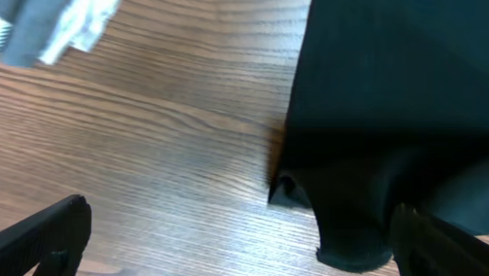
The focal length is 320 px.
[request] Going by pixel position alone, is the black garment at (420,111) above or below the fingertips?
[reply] above
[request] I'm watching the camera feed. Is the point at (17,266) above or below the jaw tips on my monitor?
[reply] below
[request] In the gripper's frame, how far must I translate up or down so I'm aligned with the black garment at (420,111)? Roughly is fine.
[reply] down 2 inches
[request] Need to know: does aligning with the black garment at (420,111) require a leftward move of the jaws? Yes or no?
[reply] no
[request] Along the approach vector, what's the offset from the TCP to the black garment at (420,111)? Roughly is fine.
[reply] ~6 inches
